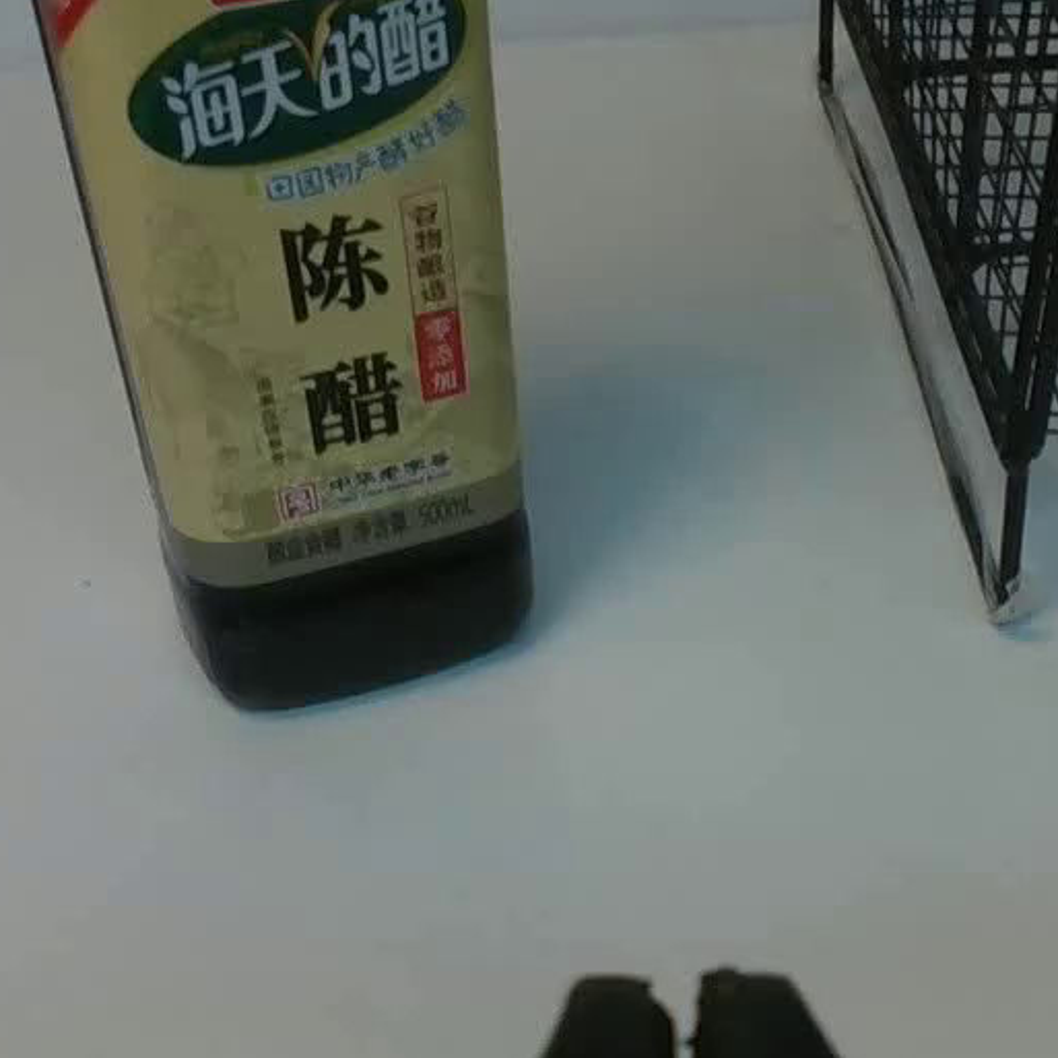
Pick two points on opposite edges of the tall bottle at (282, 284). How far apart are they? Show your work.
Physical span ≈ 6.7 cm
Edge pixels: (107, 298), (504, 267)
Span in the image = √((504 - 107)² + (298 - 267)²) = 398 px
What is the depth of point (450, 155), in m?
0.31
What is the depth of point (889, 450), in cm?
42.8
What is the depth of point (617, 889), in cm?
33.2
